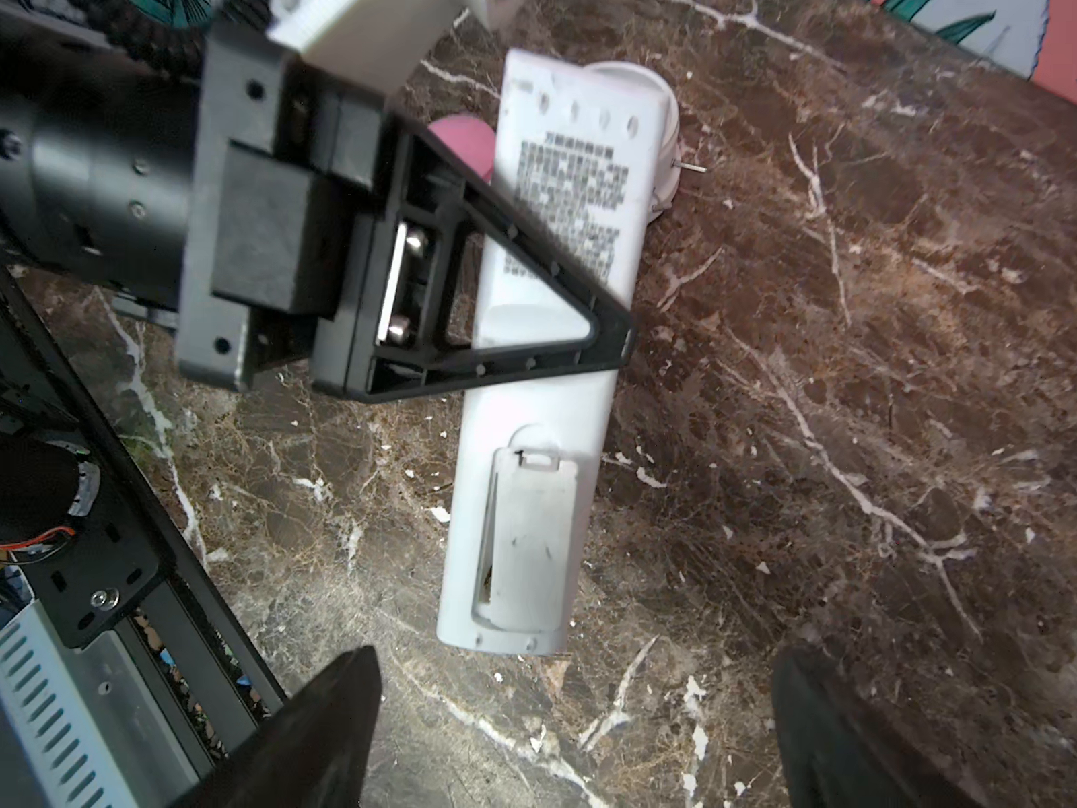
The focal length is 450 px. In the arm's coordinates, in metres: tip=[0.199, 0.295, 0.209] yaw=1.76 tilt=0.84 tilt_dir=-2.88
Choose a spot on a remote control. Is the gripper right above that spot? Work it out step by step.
Remote control: at (546, 391)
Spot straight below the gripper: (594, 631)
Error right in the picture ≈ -0.008 m
Error up in the picture ≈ 0.073 m
Picture right, in the arm's axes = (cos(yaw), sin(yaw)) = (cos(1.76), sin(1.76)) = (-0.188, 0.982)
Picture up, in the arm's axes = (-sin(yaw), cos(yaw)) = (-0.982, -0.188)
Move = error right × picture right + error up × picture up = -0.008 × (-0.188, 0.982) + 0.073 × (-0.982, -0.188) = (-0.070, -0.022) m
New position = tip + move = (0.199, 0.295) + (-0.070, -0.022) = (0.129, 0.273) m
Distance to move = √((-0.070)² + (-0.022)²) = 0.073 m
Lined up (within 0.02 m)? 0.073 ≥ 0.02, so no
